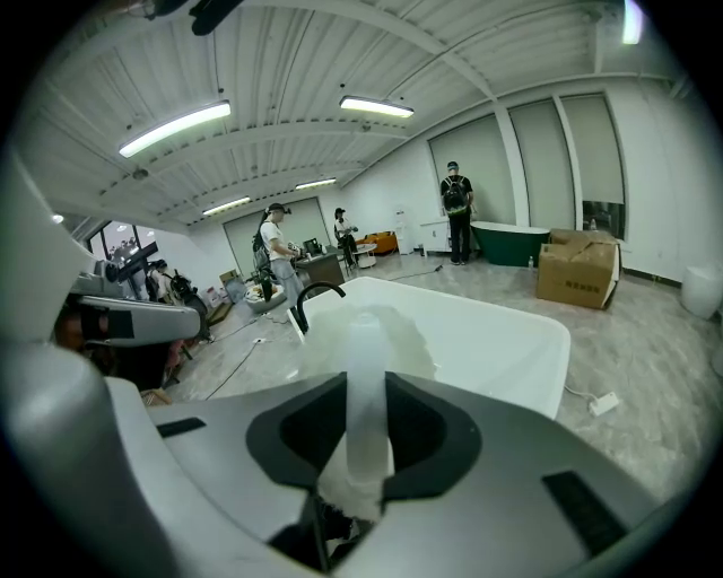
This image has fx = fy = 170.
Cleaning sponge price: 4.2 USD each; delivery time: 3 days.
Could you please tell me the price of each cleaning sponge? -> Each cleaning sponge costs 4.2 USD.
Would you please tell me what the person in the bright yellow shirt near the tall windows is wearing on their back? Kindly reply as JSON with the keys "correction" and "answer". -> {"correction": "The person near the tall windows is wearing dark clothes, not a bright yellow shirt.", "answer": "a backpack"}
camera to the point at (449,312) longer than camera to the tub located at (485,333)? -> yes
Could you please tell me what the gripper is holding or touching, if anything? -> A whitish, elongated object
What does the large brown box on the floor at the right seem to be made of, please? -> Cardboard
